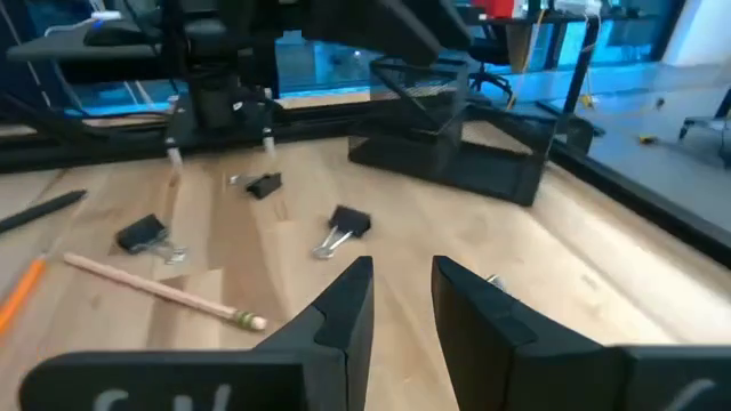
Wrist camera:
**Measure the sideways offset of the binder clip @ 143,238 from the jaws. (Unit: inches)**
left by 7.6 in

**What's the sideways correction so the jaws line up with the orange pencil @ 26,283 in inches?**
left by 9.9 in

**How far past the fingertips, in the pointing direction, is the orange pencil @ 26,283 in inches?**
~4.8 in

**Forward gap along the gripper's axis between gripper tips and the binder clip @ 143,238 in inches?**
~6.6 in

**In the tool frame, what's the up/down move from the current aim to the orange pencil @ 26,283 in inches?**
down by 3.3 in

